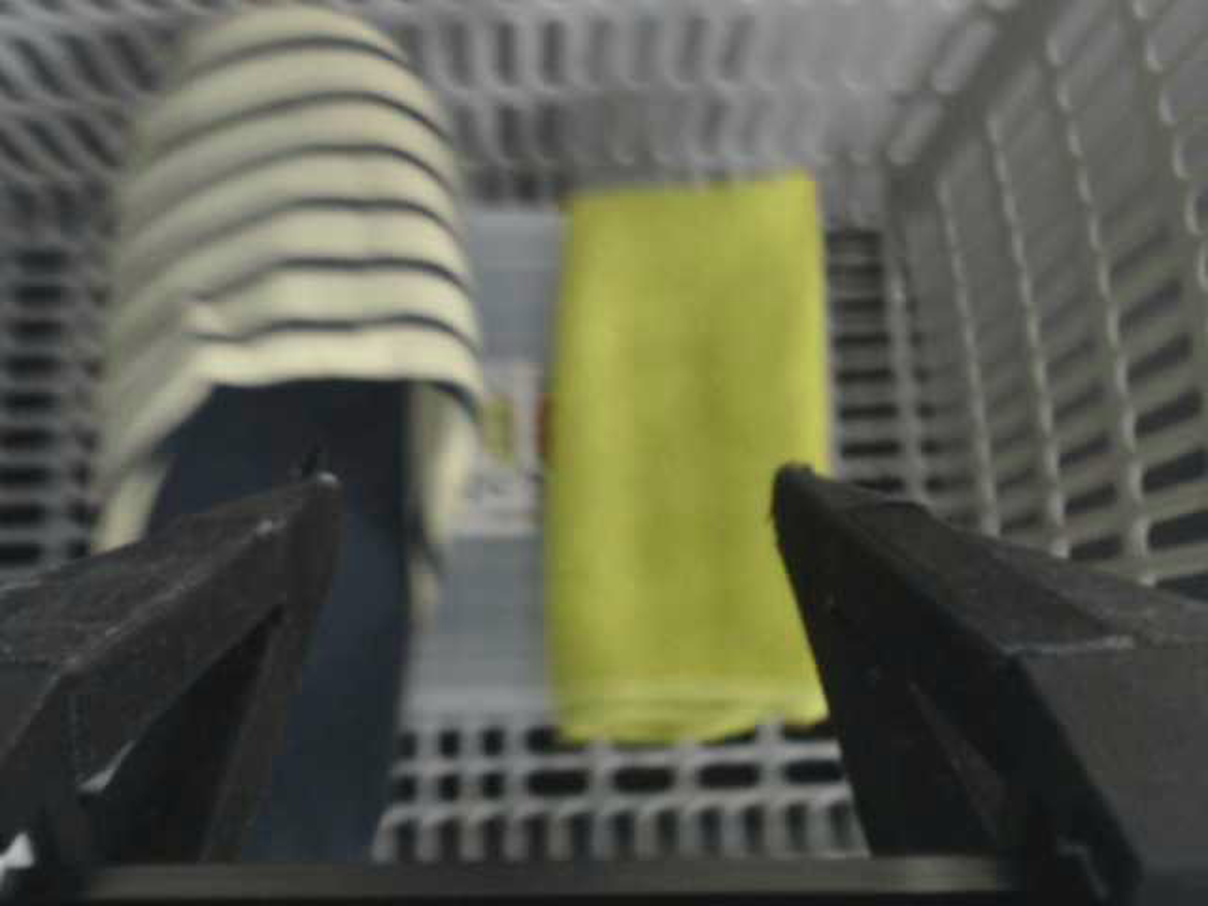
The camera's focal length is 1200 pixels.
At full length, the cloth at column 689, row 433 measures close to 15.3 centimetres.
From the viewpoint of this photo, the cloth at column 689, row 433 is 32.4 centimetres away.
The cloth at column 689, row 433 has a width of 7.7 centimetres.
